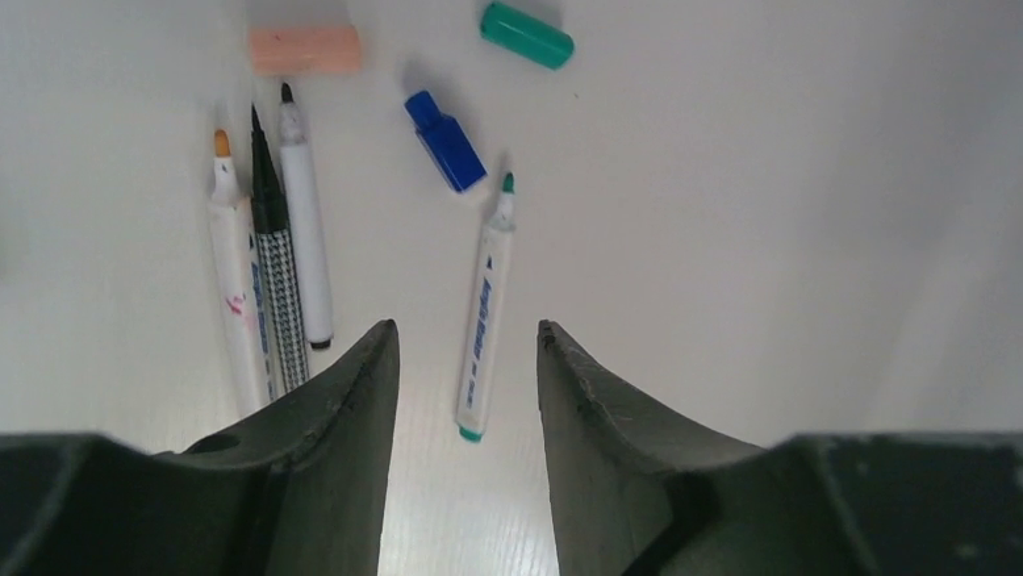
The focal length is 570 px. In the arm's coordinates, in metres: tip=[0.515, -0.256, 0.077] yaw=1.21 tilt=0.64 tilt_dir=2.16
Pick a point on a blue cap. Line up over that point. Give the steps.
Blue cap: pixel (441, 134)
Going straight down, the gripper lands at: (401, 256)
Offset right in the image ≈ 0.011 m
Offset up in the image ≈ 0.044 m
Image right, in the arm's axes = (cos(yaw), sin(yaw)) = (cos(1.21), sin(1.21)) = (0.353, 0.936)
Image up, in the arm's axes = (-sin(yaw), cos(yaw)) = (-0.936, 0.353)
Move = offset right * image right + offset up * image up = 0.011 * (0.353, 0.936) + 0.044 * (-0.936, 0.353) = (-0.037, 0.026) m
New position = tip + move = (0.515, -0.256) + (-0.037, 0.026) = (0.478, -0.230) m
Length of the move = sqrt((-0.037)^2 + 0.026^2) = 0.045 m
Lined up to begin with (within 0.02 m)? 0.045 >= 0.02, so no
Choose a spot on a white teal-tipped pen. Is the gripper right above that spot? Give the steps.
White teal-tipped pen: pixel (472, 404)
Going straight down, the gripper lands at: (401, 256)
Offset right in the image ≈ 0.026 m
Offset up in the image ≈ -0.069 m
Image right, in the arm's axes = (cos(yaw), sin(yaw)) = (cos(1.21), sin(1.21)) = (0.353, 0.936)
Image up, in the arm's axes = (-sin(yaw), cos(yaw)) = (-0.936, 0.353)
Move = offset right * image right + offset up * image up = 0.026 * (0.353, 0.936) + (-0.069) * (-0.936, 0.353) = (0.074, 0.000) m
New position = tip + move = (0.515, -0.256) + (0.074, 0.000) = (0.589, -0.256) m
Length of the move = sqrt(0.074^2 + 0.000^2) = 0.074 m
Lined up (within 0.02 m)? 0.074 >= 0.02, so no
